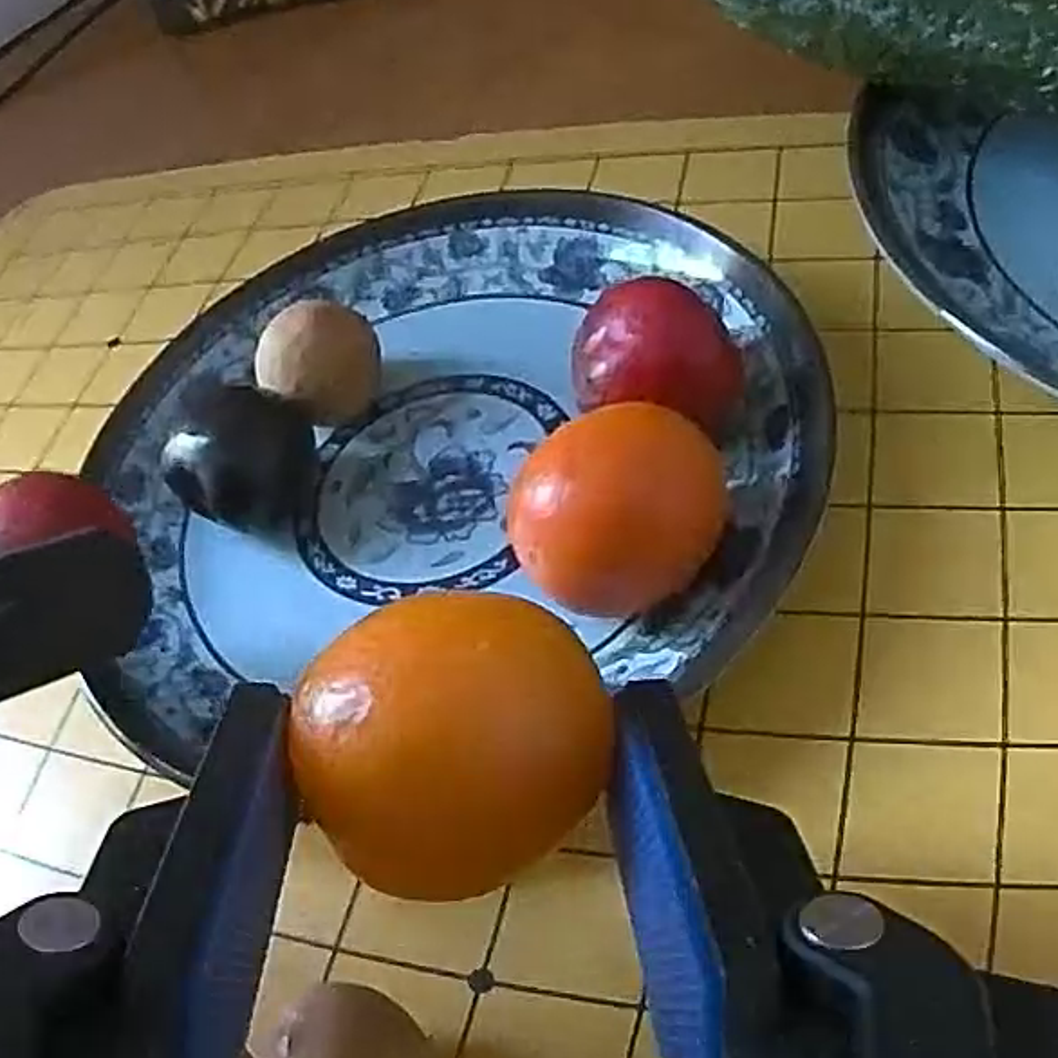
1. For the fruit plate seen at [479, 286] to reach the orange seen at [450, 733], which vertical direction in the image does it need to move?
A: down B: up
A
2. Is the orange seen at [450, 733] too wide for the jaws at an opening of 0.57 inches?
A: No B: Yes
B
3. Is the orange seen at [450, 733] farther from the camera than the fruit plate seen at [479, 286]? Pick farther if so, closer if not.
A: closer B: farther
A
